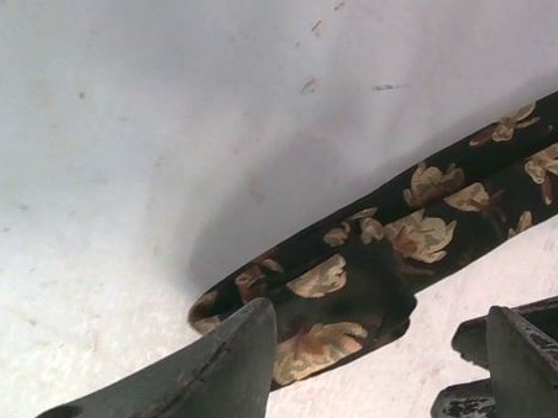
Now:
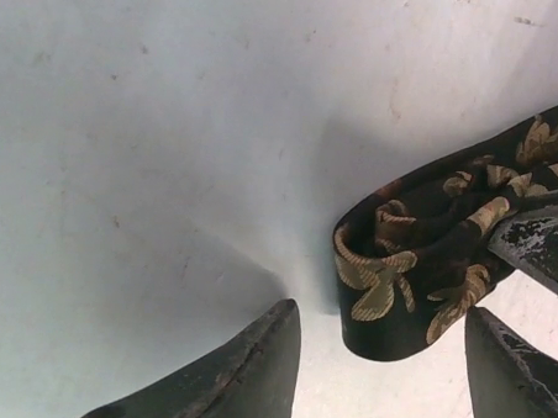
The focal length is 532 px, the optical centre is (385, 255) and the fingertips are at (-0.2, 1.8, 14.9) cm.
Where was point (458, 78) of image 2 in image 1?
[320, 153]
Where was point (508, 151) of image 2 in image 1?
[396, 197]
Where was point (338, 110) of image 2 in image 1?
[200, 207]
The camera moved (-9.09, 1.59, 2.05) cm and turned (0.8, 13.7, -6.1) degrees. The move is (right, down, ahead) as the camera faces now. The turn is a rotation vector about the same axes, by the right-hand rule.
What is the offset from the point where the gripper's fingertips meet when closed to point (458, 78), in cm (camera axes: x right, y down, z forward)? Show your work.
In image 1: (320, 153)
Lens distortion: small
Without the rotation = (320, 153) rotated by (-0.8, -13.7, 6.1) degrees = (197, 141)
Disparity in x = 197 - 458 = -261 px
Pixels from centre = 197 - 385 = -188 px
Depth = (focal length × move right - pixels from centre × move ahead) / disparity = (532 × (-9.09) - (-188) × 2.05) / (-261) = (-4835.88 - (-385.4)) / (-261) = -4450.48 / (-261) = 17.1 cm
Right of the camera = (x - centre x) × depth / focal length = (458 - 385) × 17.1 / 532 = 2.3 cm
Down from the camera = (y - centre y) × depth / focal length = (78 - 255) × 17.1 / 532 = -5.7 cm
From the fingertips = (right, down, depth) - fingertips = (2.3, -5.7, 17.1) - (-0.2, 1.8, 14.9) = (2.5, -7.5, 2.2) cm
Between the fingers? no
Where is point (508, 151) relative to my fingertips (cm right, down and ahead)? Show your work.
In image 1: (396, 197)
Lens distortion: small
Without the rotation = (396, 197) rotated by (-0.8, -13.7, 6.1) degrees = (273, 198)
Disparity in x = 273 - 508 = -235 px
Pixels from centre = 273 - 385 = -112 px
Depth = (focal length × move right - pixels from centre × move ahead) / disparity = (532 × (-9.09) - (-112) × 2.05) / (-235) = (-4835.88 - (-229.6)) / (-235) = -4606.28 / (-235) = 19.6 cm
Right of the camera = (x - centre x) × depth / focal length = (508 - 385) × 19.6 / 532 = 4.5 cm
Down from the camera = (y - centre y) × depth / focal length = (151 - 255) × 19.6 / 532 = -3.8 cm
From the fingertips = (right, down, depth) - fingertips = (4.5, -3.8, 19.6) - (-0.2, 1.8, 14.9) = (4.7, -5.6, 4.7) cm
Between the fingers? no
